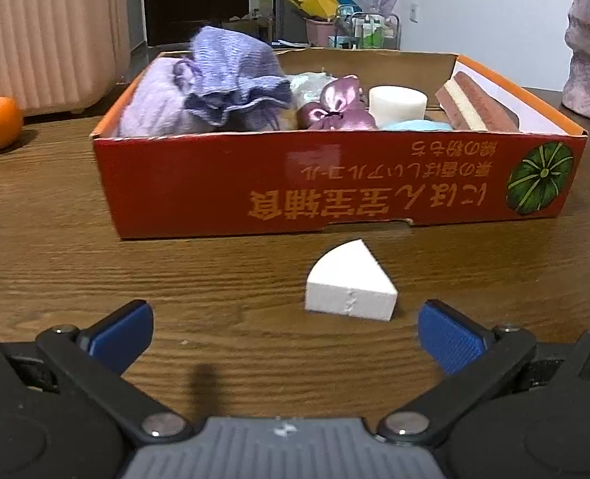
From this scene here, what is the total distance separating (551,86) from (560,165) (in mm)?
832

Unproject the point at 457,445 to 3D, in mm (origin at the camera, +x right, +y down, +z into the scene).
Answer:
(25, 32, 55)

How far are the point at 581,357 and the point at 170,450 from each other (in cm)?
8.6

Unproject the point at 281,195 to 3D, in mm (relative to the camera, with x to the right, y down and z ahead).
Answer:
(-8, -25, 238)

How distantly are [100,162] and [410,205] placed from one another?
187mm

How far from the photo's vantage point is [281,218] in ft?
0.819

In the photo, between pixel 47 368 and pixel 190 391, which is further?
pixel 190 391

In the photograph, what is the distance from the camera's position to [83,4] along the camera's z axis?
347 mm

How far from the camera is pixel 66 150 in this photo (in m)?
0.357

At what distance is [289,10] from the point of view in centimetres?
264.1

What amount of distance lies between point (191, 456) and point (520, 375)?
74 millimetres

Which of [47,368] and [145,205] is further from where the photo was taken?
[145,205]

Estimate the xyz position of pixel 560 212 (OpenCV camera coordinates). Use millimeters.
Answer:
(206, -16, 276)

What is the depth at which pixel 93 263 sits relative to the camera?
9.17 inches

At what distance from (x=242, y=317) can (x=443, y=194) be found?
0.145m

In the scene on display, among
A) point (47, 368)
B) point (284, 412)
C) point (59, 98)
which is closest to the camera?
point (47, 368)

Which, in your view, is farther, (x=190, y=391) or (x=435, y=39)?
(x=435, y=39)

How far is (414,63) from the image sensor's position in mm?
414

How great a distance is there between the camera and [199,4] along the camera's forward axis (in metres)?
4.027

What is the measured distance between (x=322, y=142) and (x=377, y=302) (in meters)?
0.088

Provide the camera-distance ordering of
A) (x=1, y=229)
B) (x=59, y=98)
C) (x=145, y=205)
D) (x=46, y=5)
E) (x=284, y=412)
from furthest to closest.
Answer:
(x=59, y=98) > (x=46, y=5) > (x=1, y=229) > (x=145, y=205) > (x=284, y=412)

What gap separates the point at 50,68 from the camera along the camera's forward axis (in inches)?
15.00

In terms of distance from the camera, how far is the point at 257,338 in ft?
0.640
